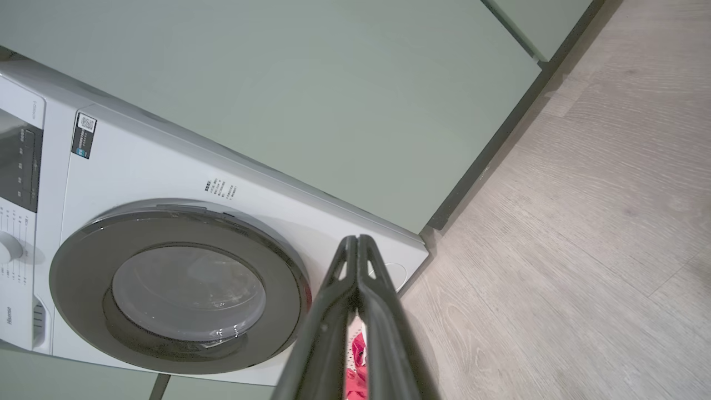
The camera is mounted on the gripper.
Question: camera to point (472, 50) distance pls
Reply in plain English.
Answer: Point (472, 50) is at a depth of 0.477 m.

Question: Figure out whether point (654, 364) or point (212, 220) is nearer the camera. Reply in plain English.
Answer: Checking point (212, 220) against point (654, 364), the one with less depth is point (654, 364).

Question: What's the depth of the door @ (84, 266) in this frame? Reply in plain English.
Answer: The door @ (84, 266) lies at roughly 0.466 m from the camera.

